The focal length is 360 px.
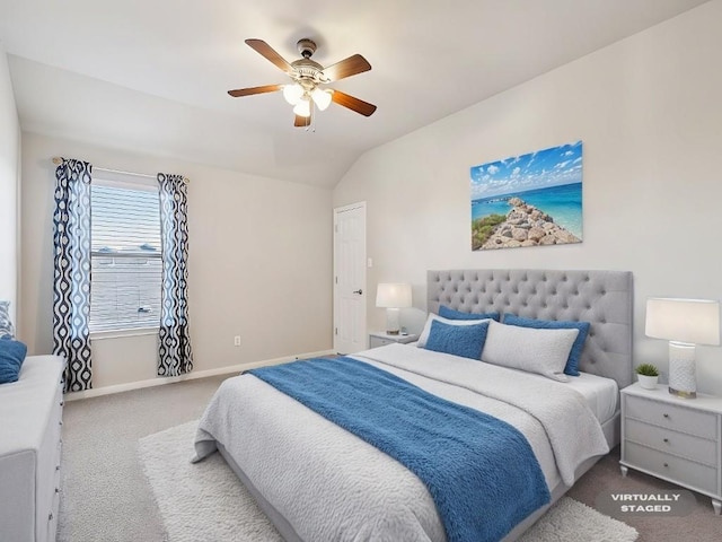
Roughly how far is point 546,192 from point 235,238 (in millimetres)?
3557

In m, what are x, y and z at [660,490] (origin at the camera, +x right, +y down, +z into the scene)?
(1.76, 1.29, 2.13)

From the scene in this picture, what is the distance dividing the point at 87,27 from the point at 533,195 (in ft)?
11.4

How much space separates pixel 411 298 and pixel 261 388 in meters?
2.23

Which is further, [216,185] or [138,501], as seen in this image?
[216,185]

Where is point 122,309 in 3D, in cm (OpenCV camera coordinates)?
(-257, 42, 390)

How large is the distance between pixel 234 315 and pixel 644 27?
4718mm

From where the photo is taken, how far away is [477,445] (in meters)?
1.51

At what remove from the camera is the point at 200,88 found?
3.18m

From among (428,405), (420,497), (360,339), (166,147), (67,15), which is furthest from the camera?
(360,339)

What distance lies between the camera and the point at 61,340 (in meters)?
3.44

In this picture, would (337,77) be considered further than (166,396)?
No

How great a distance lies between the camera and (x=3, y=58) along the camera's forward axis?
2.56 metres

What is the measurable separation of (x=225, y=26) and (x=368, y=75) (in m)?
1.12

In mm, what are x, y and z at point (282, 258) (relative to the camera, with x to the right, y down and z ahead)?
(-1099, -182, 5074)

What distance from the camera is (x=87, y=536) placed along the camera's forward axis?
1778mm

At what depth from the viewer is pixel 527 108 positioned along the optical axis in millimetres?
3141

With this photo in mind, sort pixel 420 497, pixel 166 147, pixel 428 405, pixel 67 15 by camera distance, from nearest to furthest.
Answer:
1. pixel 420 497
2. pixel 428 405
3. pixel 67 15
4. pixel 166 147

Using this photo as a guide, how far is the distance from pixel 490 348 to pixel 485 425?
123 cm

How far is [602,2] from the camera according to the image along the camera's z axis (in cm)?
220

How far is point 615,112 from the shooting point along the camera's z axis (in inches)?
104

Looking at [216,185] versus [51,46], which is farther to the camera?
[216,185]

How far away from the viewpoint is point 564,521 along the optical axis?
1833 mm
